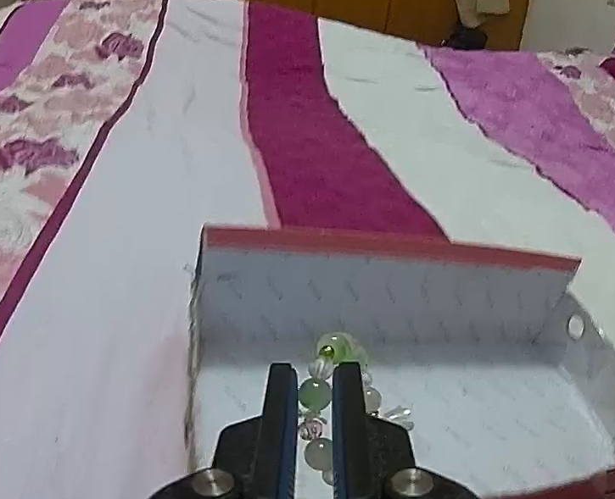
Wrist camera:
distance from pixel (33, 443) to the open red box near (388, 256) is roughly 0.241 m
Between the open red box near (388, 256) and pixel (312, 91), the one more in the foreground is the open red box near (388, 256).
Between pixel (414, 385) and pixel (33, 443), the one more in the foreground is pixel (33, 443).
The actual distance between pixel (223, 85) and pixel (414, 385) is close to 0.763 m.
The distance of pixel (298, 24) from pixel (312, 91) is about 0.307 m.
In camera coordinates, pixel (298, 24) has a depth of 1.203 m.
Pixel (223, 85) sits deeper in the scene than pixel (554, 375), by 0.586 m.
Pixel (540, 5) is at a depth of 2.399 m.
